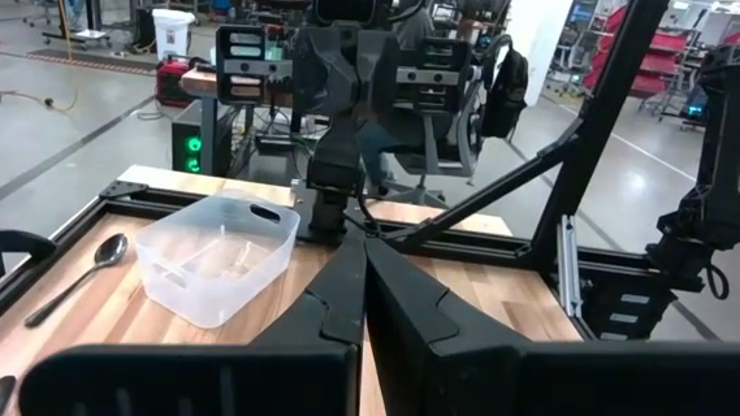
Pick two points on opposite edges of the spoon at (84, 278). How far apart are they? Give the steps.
True size ≈ 16.5 cm
Opposite edges: (36, 327), (125, 238)
Size in pixels = √((125 - 36)² + (327 - 238)²) = 126 px
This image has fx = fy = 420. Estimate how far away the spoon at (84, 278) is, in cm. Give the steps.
Distance = focal length × true size / size in pixels = 420 × 16.5 / 126 = 55.0 cm
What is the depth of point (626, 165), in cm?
404.3
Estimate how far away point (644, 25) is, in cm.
53.9
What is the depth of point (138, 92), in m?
4.221
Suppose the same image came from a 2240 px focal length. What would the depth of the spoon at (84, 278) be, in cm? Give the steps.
Distance = focal length × true size / size in pixels = 2240 × 16.5 / 126 = 293.3 cm
